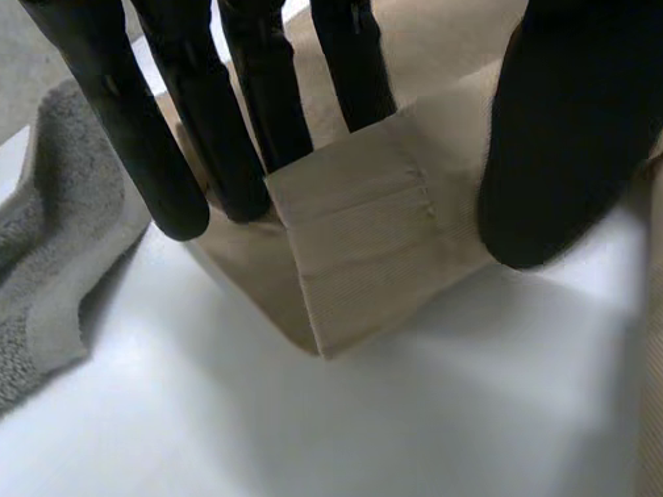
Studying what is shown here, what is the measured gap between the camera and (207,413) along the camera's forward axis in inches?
6.12

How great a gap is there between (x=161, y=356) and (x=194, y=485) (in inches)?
1.93

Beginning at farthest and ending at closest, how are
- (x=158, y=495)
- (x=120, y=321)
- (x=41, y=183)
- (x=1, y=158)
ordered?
(x=1, y=158) > (x=41, y=183) > (x=120, y=321) > (x=158, y=495)

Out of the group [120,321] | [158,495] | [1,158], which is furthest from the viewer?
[1,158]

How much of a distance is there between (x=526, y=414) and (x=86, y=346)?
0.16m

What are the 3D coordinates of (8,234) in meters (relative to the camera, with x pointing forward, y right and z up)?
(0.268, -0.168, 0.007)

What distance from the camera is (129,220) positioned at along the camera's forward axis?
0.791 feet

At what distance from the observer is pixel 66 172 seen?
0.29 metres

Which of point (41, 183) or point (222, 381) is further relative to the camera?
point (41, 183)

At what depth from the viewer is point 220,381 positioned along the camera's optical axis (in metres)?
0.16

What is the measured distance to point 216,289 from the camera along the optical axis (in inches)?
7.56

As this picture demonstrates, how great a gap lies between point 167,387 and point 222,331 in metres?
0.03

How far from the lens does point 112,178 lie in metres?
0.27

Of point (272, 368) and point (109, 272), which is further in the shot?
point (109, 272)

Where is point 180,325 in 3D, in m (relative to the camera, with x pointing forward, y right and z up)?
(0.185, -0.054, -0.028)

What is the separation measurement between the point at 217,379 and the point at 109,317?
6.5 centimetres

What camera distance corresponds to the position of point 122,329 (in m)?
0.20

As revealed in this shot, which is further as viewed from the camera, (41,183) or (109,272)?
(41,183)

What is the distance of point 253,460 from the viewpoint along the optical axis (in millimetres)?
143

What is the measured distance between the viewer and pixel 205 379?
16.5 cm

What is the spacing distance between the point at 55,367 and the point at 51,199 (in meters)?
0.13

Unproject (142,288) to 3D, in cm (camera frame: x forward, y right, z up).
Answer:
(20.9, -7.6, -1.6)

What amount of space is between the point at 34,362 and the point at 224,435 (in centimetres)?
8.5
